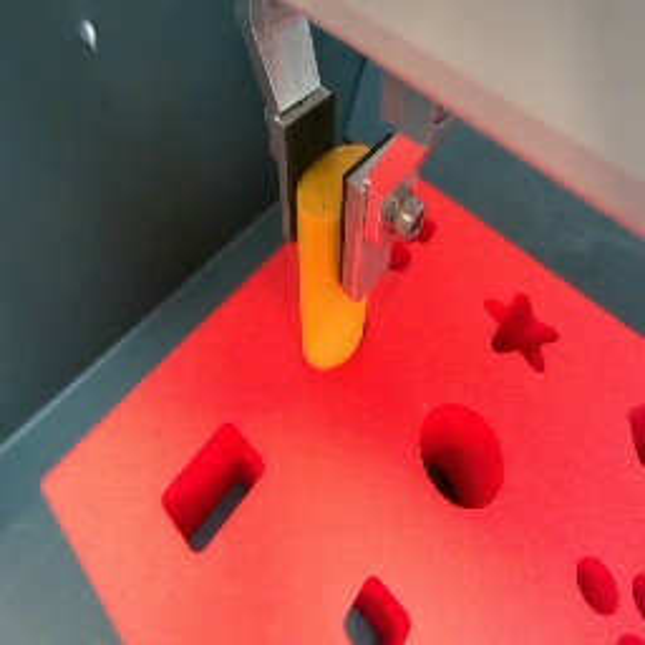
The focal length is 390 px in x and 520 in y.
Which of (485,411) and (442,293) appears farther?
(442,293)

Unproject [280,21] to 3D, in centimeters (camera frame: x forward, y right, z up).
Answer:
(11.6, -1.0, 6.7)

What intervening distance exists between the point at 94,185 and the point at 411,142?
169 mm

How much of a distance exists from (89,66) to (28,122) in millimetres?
33

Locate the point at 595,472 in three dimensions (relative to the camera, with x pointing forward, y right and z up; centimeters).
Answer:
(16.3, 11.8, -4.7)

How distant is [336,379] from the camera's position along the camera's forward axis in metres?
0.177

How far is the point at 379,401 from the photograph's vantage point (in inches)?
6.79

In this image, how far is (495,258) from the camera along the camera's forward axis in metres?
0.219

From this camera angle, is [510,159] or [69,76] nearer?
[69,76]

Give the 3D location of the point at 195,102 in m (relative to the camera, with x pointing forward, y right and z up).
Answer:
(0.228, -0.070, 0.096)

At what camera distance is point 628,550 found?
0.150m

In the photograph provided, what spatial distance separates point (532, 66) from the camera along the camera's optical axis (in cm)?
6.2

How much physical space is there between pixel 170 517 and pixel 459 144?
0.266 metres

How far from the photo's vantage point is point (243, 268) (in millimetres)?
269

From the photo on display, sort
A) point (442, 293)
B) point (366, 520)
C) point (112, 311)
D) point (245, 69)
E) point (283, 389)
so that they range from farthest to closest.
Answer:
point (245, 69), point (112, 311), point (442, 293), point (283, 389), point (366, 520)

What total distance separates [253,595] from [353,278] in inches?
3.49

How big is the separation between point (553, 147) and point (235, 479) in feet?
0.585

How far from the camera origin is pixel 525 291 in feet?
0.687

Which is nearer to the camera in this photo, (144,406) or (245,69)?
(144,406)

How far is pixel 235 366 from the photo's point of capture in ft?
0.578

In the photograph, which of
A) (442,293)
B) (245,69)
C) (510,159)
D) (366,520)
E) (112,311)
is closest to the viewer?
(366,520)

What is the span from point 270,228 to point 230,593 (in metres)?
0.197

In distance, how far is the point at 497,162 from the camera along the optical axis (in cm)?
28.0
